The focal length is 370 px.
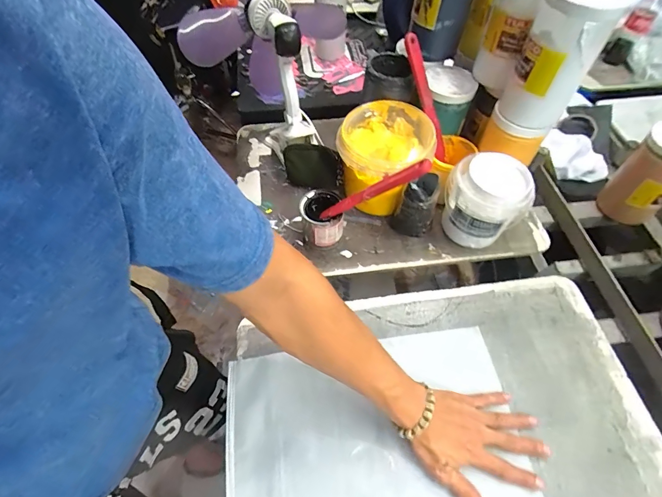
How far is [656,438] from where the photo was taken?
47.2 centimetres

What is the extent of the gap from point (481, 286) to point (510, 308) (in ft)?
0.178

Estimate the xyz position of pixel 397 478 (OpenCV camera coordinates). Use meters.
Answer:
(0.083, 0.285, 0.453)

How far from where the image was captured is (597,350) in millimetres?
534

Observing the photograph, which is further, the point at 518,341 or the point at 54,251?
the point at 518,341

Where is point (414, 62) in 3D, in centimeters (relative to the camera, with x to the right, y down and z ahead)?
(15.0, -33.4, 65.1)

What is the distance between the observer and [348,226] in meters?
0.682

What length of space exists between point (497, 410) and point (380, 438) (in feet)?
0.528

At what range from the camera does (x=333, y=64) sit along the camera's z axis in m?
1.004

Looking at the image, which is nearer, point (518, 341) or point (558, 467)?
point (558, 467)

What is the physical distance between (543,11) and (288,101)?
1.406 ft

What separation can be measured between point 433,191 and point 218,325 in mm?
1049

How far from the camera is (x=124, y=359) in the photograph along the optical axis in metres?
0.402

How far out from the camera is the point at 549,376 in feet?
1.697

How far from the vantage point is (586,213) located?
688 millimetres

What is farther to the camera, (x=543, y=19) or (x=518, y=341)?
(x=518, y=341)

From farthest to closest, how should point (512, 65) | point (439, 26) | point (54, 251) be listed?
point (439, 26) → point (512, 65) → point (54, 251)

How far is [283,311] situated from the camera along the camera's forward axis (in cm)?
36.6

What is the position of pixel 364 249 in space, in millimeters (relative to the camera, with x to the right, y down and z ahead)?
(59, 2, 648)

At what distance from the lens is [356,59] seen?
41.08 inches

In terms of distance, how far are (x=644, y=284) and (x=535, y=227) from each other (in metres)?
0.286

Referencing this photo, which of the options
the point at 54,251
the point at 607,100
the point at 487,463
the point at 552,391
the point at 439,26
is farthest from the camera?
the point at 607,100

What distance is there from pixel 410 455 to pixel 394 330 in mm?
168
